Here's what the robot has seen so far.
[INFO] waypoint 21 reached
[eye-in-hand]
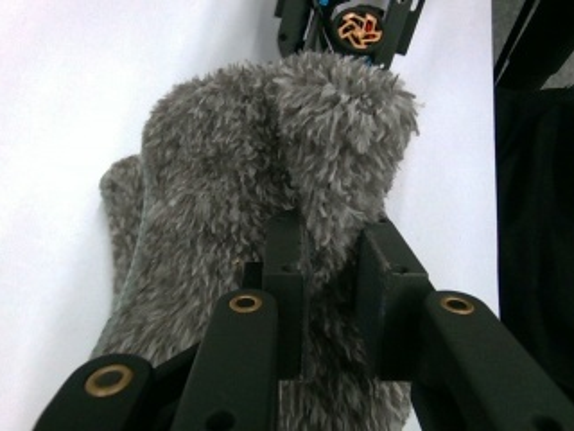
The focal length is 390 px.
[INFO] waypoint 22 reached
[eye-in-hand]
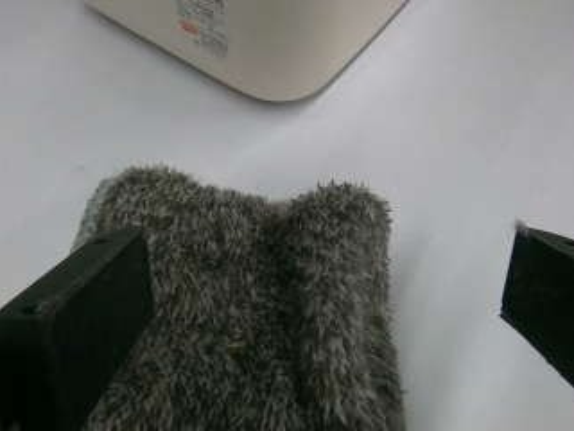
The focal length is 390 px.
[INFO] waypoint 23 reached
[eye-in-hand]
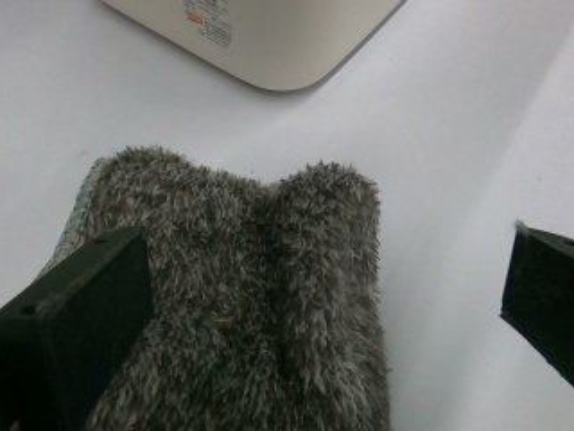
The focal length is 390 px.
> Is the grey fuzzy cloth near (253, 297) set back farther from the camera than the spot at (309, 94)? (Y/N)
N
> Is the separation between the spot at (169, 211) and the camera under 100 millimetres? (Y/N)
N
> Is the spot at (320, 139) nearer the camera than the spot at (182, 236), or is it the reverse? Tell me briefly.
The spot at (182, 236) is nearer the lens.
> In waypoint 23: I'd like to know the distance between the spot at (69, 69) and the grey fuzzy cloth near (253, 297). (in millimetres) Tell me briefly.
Looks like 168 millimetres.
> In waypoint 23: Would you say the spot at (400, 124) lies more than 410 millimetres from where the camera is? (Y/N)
N
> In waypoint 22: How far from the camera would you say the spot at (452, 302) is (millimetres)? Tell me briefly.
It's 157 millimetres away.
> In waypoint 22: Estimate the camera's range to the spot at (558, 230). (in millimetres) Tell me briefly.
Approximately 174 millimetres.
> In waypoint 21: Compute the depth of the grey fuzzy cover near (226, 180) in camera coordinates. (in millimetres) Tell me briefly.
Approximately 108 millimetres.
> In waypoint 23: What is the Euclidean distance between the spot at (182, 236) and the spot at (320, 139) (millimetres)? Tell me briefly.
The distance is about 87 millimetres.
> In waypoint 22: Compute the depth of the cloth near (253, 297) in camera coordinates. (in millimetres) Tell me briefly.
About 141 millimetres from the camera.
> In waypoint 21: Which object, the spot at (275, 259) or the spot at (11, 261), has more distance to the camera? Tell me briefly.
The spot at (11, 261) sits farther back.
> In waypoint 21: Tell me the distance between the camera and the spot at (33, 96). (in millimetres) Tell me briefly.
Estimated at 204 millimetres.
